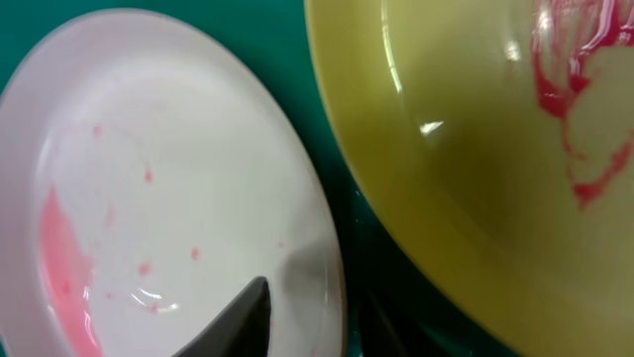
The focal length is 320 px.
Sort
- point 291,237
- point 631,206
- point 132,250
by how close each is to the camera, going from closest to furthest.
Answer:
point 631,206 < point 291,237 < point 132,250

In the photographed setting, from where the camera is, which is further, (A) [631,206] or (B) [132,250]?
(B) [132,250]

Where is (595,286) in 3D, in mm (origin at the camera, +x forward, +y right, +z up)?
(73, 65, -25)

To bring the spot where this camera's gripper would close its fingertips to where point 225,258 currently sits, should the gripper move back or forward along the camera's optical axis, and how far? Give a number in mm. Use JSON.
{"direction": "forward", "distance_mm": 27}

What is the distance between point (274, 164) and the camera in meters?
0.109

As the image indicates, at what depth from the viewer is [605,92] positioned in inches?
2.80

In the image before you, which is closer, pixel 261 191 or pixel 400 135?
pixel 400 135

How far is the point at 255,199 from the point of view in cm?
11.4

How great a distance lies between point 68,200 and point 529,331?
19.1 cm

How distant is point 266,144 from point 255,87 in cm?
2.0

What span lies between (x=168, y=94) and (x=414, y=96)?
93 millimetres

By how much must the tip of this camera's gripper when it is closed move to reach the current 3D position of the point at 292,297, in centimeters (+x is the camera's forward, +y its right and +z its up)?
(1.5, -0.7, -0.7)

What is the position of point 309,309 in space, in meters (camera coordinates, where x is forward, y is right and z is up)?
(0.107, -0.002, -0.044)

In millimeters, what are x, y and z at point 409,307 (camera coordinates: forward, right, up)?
(97, 29, -39)

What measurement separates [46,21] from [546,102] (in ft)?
0.706

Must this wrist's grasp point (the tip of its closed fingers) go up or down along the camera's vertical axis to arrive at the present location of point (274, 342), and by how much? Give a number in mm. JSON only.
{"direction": "down", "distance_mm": 25}

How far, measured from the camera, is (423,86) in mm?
82

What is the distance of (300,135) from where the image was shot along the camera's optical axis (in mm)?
107

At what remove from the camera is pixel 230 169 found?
118 mm

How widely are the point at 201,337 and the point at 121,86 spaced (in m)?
0.117

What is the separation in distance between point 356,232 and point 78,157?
0.136 m

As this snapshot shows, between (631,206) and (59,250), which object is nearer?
(631,206)

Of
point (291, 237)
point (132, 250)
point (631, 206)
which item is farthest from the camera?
point (132, 250)

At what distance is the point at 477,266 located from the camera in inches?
3.05

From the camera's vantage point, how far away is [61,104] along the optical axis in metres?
0.148

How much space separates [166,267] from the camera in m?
0.134

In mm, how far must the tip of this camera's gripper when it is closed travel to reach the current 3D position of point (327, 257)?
13
